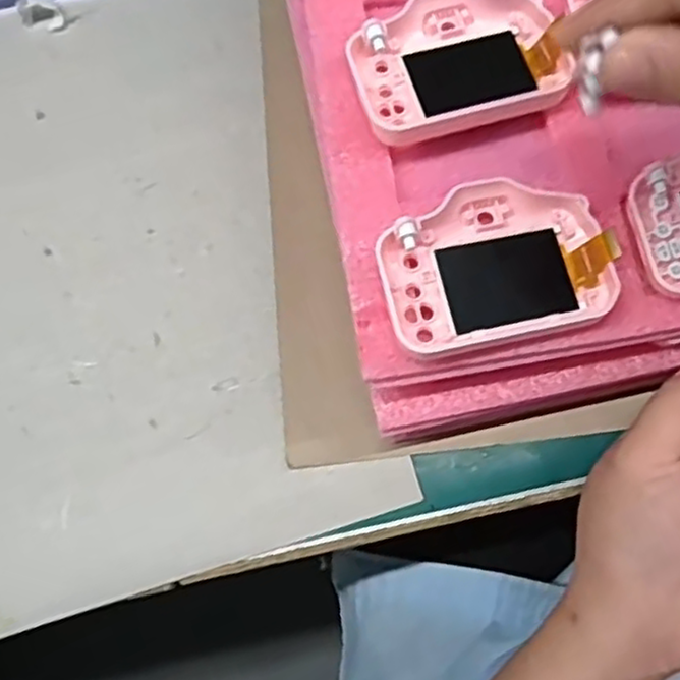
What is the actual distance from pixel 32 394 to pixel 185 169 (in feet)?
0.421

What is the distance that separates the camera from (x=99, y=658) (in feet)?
3.872

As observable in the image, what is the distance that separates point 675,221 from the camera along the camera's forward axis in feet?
0.892

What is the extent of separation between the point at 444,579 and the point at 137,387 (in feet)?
0.741

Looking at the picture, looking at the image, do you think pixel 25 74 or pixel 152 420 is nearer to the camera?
pixel 152 420

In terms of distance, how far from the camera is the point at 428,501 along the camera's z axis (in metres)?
0.326

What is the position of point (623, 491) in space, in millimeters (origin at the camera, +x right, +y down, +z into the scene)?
(99, 53, 248)

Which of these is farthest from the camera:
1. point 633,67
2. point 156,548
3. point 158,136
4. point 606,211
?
point 158,136

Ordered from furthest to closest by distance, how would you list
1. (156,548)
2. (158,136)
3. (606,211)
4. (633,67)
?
(158,136) > (156,548) > (606,211) > (633,67)

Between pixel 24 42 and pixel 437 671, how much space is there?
16.15 inches

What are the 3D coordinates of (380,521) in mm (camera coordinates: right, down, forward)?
(19, 80, 327)

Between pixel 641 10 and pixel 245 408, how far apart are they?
0.751 ft

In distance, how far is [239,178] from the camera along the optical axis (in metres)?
0.381

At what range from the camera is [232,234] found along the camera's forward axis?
1.223 ft

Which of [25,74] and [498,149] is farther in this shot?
[25,74]

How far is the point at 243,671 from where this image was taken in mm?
1298

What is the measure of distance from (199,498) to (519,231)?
7.10 inches

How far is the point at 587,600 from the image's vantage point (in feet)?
0.805

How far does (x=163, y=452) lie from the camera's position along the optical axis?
0.345 metres

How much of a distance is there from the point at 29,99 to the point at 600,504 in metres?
0.340

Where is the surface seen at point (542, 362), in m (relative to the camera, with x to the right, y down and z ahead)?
(0.077, 0.009, 0.274)

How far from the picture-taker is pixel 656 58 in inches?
7.56

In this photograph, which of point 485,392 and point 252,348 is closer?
point 485,392
